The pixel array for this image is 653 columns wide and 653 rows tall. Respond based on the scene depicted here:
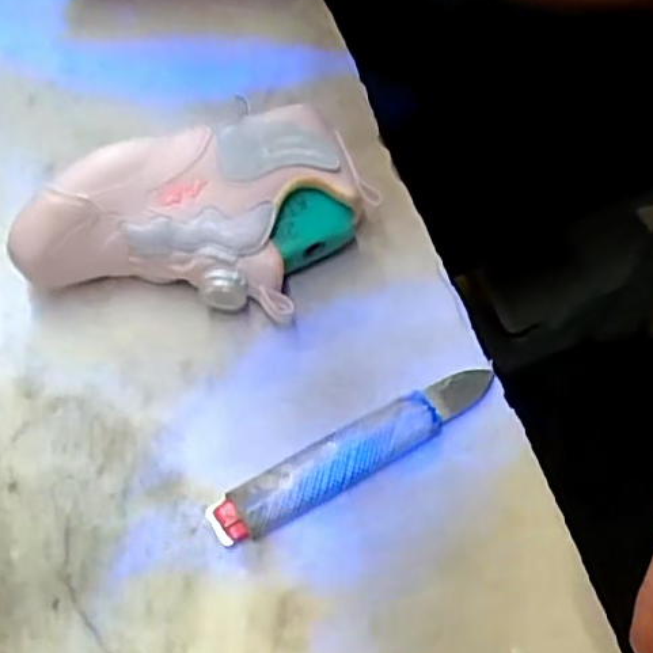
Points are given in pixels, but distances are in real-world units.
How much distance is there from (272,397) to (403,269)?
0.350 ft

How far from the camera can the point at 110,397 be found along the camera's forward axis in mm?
432

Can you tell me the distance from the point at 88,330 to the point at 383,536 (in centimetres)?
19.8

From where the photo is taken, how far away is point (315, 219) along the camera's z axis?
452mm

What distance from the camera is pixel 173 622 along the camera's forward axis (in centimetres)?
36.5

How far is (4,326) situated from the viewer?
45.6 centimetres

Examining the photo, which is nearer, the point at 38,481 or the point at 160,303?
the point at 38,481

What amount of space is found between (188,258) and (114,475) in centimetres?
11.9

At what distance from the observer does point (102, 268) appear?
0.448m

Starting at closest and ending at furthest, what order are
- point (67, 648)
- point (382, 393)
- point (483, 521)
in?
point (67, 648) → point (483, 521) → point (382, 393)

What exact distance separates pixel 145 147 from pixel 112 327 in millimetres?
97

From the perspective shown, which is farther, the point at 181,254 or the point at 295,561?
the point at 181,254

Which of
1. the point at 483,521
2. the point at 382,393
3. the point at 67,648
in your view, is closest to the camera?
the point at 67,648

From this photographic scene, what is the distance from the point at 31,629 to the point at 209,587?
0.083m

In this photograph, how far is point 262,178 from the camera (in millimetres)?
438

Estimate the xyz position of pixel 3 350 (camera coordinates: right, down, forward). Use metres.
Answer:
(-0.175, 0.015, 0.446)

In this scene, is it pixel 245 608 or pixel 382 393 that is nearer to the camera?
pixel 245 608

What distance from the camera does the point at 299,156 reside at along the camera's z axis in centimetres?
44.5

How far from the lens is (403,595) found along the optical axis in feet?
1.226

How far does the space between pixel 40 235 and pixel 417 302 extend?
0.661 feet

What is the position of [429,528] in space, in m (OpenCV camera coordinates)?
(0.051, 0.101, 0.392)

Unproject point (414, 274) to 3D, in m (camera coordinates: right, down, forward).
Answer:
(0.050, -0.028, 0.469)

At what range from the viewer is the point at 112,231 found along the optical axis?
16.83 inches
